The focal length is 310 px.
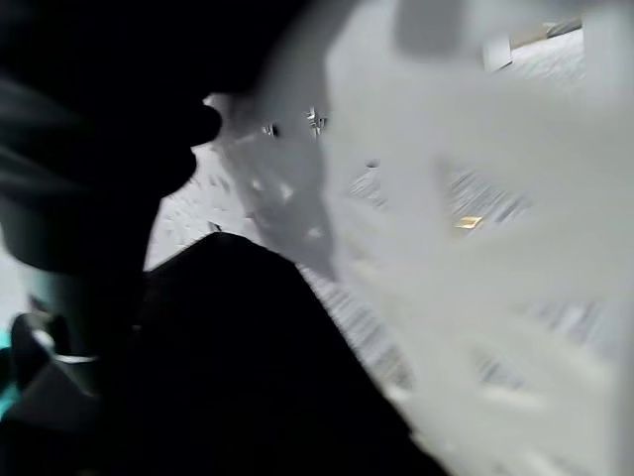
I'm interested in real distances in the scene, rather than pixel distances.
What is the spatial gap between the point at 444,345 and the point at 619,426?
0.047 metres

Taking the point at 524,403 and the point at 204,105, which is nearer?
the point at 204,105

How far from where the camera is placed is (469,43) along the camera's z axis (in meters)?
0.066

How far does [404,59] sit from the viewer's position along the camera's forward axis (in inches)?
2.98

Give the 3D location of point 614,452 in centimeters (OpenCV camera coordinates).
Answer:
(8.7, 5.5, 8.5)

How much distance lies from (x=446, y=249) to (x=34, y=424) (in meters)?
0.107

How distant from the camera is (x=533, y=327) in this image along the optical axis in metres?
0.085

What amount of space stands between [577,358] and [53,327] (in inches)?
4.75

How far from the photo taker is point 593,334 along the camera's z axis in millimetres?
76

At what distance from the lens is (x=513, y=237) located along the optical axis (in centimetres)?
7.8

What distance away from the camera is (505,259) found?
0.081 m

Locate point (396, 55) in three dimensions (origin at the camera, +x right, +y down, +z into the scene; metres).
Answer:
(0.023, -0.048, 0.077)

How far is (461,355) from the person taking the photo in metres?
0.104

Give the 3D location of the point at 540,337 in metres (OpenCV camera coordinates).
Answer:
(0.064, 0.023, 0.085)

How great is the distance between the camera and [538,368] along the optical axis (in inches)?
3.50

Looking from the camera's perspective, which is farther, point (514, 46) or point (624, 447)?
point (624, 447)

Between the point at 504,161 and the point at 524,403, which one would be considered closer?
the point at 504,161

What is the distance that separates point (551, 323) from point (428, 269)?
0.033 metres

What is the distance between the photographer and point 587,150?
0.061 meters

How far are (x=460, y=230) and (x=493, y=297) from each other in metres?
0.021
